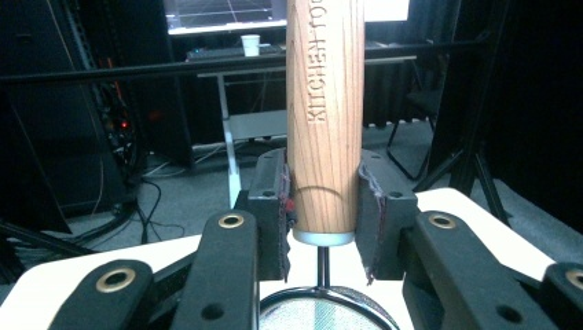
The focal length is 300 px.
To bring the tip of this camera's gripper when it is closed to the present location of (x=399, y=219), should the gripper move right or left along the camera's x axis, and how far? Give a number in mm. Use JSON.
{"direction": "right", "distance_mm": 18}

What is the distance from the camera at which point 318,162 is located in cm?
9.3

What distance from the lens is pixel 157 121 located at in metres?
1.849

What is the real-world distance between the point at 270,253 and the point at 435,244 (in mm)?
40

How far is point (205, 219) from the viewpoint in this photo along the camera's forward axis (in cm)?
148.6

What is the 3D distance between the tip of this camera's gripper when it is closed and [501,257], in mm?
489

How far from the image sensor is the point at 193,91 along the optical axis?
1966mm

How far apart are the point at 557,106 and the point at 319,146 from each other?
143.1 centimetres

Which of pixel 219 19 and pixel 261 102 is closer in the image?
pixel 219 19

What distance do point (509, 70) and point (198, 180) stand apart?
64.74 inches

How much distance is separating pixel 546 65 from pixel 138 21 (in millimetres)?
1863

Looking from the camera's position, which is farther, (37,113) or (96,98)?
(96,98)

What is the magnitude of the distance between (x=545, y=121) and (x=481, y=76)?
0.294 meters

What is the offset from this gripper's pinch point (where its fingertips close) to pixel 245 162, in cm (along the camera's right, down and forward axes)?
(-30.9, -2.3, 182.9)

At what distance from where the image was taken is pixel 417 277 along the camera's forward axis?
7.4 cm

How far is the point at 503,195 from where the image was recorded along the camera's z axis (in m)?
1.529

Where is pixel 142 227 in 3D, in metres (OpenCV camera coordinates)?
(-0.727, 0.303, 1.447)

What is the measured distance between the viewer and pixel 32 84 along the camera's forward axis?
0.875 m

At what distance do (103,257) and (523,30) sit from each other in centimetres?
152.3

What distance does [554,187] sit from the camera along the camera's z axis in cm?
119.7

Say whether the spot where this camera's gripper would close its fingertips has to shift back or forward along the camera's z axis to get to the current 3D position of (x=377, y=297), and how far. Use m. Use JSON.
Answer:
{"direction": "forward", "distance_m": 0.290}

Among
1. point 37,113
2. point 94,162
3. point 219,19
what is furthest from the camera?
point 219,19

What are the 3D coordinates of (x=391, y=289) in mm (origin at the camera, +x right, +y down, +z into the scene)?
(138, 172, 412)

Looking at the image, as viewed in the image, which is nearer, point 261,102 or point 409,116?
point 261,102

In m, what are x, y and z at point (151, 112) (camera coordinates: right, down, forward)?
(-0.861, -0.329, 1.835)

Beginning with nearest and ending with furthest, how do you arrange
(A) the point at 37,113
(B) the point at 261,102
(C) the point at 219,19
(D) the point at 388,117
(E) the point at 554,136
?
(E) the point at 554,136, (A) the point at 37,113, (C) the point at 219,19, (B) the point at 261,102, (D) the point at 388,117

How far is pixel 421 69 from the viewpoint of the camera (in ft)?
6.418
